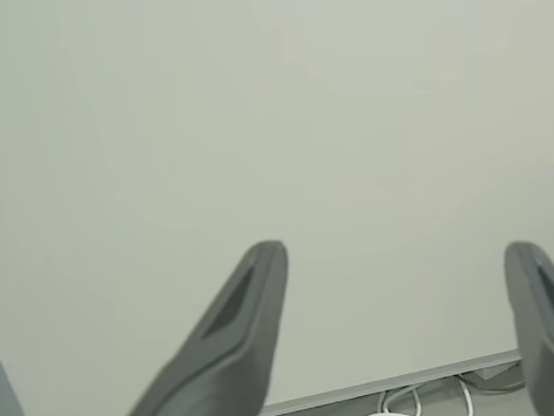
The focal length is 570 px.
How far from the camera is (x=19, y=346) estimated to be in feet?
2.63

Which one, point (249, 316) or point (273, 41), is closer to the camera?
point (249, 316)

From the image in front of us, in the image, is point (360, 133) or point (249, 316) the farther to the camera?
point (360, 133)

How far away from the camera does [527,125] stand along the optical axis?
0.69m

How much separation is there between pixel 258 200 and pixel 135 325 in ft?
0.76

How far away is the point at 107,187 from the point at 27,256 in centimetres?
13.3

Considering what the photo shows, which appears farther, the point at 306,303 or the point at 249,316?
the point at 306,303

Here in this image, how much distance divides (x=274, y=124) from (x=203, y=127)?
0.08m

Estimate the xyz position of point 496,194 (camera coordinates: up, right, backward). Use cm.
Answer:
(1.9, 29.3, -72.5)

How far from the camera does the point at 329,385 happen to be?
826 millimetres

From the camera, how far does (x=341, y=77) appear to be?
2.227 feet

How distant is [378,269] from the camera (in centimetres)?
76.3

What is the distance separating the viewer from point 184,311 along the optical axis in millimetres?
783

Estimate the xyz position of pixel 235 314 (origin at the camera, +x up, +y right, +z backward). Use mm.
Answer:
(-17, -6, -91)

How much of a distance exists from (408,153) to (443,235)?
0.13 metres

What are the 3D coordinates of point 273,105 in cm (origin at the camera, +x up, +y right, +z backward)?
(12.1, -0.1, -69.3)

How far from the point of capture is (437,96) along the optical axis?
68.4 cm

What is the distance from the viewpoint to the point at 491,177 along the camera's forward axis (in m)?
0.72

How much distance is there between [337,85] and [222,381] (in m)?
0.63

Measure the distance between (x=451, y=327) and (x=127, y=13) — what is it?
57.4cm

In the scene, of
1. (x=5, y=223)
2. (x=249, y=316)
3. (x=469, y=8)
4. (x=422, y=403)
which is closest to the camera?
(x=249, y=316)

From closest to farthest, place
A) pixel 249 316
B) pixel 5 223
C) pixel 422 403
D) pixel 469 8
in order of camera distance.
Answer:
pixel 249 316 < pixel 469 8 < pixel 5 223 < pixel 422 403

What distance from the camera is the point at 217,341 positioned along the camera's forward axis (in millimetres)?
84
